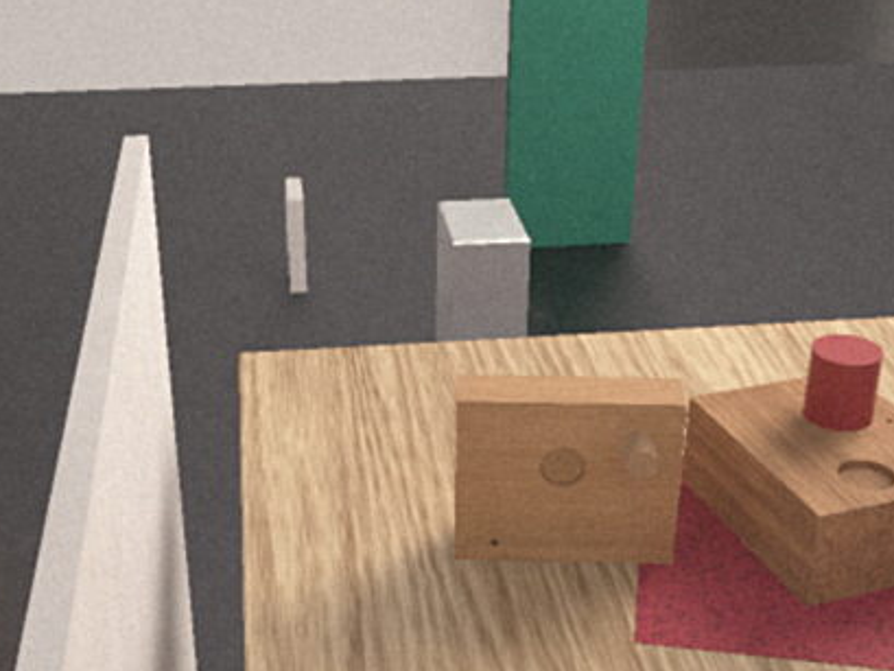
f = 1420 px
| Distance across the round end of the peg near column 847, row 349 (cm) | 5 |
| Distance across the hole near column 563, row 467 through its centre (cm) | 3 |
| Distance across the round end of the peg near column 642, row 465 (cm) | 2 |
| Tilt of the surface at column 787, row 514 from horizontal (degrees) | 90 |
